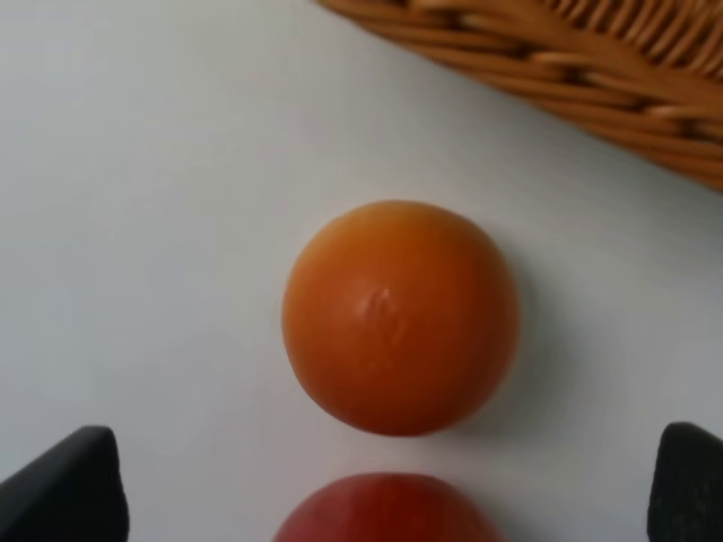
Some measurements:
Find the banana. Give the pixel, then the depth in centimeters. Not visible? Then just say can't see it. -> can't see it
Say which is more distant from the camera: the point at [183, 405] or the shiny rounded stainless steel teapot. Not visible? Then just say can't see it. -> can't see it
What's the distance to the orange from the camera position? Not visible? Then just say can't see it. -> 17.2 centimeters
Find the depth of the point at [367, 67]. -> 20.7 centimeters
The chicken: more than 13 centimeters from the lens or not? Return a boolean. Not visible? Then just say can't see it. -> can't see it
